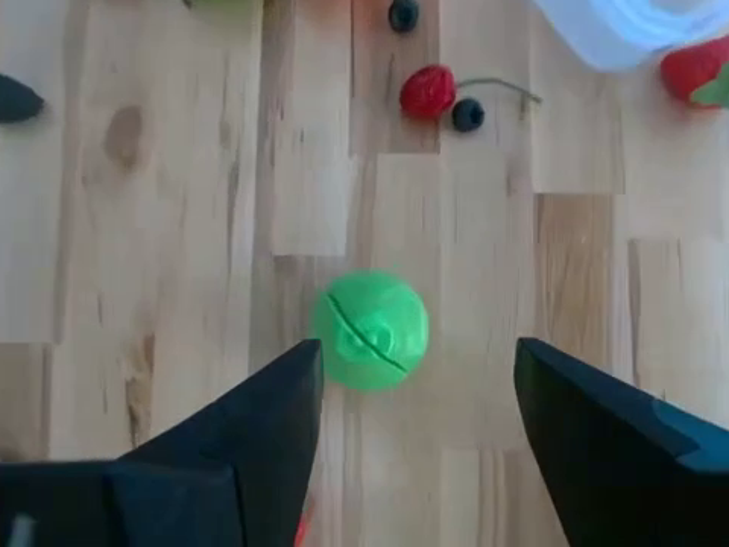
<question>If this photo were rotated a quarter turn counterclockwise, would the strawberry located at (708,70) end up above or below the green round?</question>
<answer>above</answer>
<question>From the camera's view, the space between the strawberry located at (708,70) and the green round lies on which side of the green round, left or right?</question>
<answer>right</answer>
